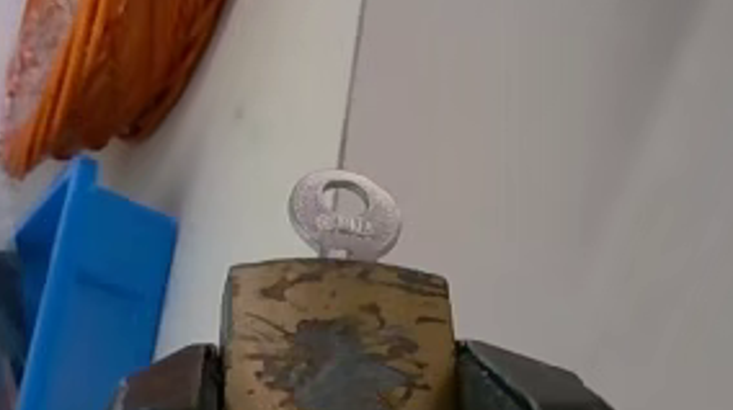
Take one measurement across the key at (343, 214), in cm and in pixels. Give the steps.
Real size ~ 1.3 cm
Edges: (287, 214), (398, 214)
Size in pixels = 398 - 287 = 111 px
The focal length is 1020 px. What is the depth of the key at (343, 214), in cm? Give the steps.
Distance = focal length * real size / size in pixels = 1020 * 1.3 / 111 = 11.9 cm
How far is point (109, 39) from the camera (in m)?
0.48
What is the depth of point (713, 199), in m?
0.19
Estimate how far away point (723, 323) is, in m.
0.18
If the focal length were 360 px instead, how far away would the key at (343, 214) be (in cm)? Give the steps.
Distance = focal length * real size / size in pixels = 360 * 1.3 / 111 = 4.2 cm
